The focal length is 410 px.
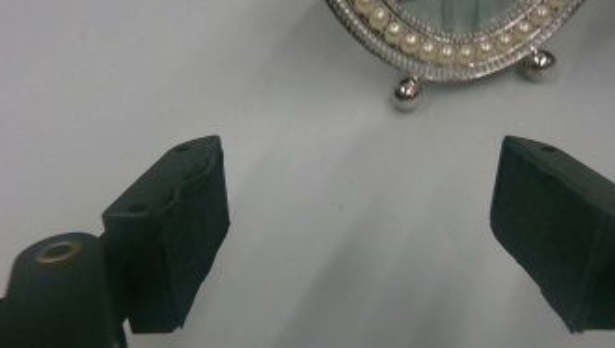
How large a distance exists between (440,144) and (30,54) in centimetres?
22.0

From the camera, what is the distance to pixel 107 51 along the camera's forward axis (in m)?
0.22

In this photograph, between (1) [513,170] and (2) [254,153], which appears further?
(2) [254,153]

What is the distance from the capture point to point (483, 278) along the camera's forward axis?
125 mm

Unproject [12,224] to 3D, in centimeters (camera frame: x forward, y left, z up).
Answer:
(16.5, 11.5, -2.0)

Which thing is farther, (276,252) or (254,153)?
(254,153)

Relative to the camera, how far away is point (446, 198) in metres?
0.14

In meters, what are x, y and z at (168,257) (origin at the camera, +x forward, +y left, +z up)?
(0.077, 0.026, -0.016)

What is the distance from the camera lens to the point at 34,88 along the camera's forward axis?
0.21 m

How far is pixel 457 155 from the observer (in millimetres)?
153

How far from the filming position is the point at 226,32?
0.22 metres

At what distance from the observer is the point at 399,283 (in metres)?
0.13

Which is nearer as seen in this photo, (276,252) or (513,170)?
(513,170)

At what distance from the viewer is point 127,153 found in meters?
0.18

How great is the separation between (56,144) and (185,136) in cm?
5.9

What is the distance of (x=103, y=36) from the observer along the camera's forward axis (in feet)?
0.75

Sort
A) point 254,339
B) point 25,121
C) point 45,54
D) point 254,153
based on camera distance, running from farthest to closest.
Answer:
1. point 45,54
2. point 25,121
3. point 254,153
4. point 254,339

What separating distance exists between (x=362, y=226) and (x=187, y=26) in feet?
0.50

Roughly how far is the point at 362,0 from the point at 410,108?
0.163 ft

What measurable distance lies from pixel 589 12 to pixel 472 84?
0.08 metres

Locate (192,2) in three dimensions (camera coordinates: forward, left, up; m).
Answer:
(0.237, 0.065, 0.098)

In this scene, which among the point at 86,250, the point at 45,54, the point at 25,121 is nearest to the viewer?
the point at 86,250

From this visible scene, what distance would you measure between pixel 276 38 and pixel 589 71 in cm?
14.6
